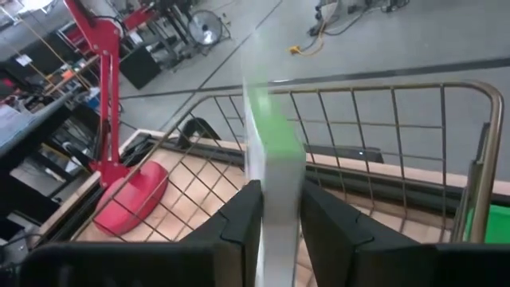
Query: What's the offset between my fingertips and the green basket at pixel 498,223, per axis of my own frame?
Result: 5.1 inches right, then 1.5 inches down, then 1.1 inches forward
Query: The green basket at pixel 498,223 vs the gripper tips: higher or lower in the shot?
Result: lower
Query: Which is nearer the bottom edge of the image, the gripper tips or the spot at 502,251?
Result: the spot at 502,251
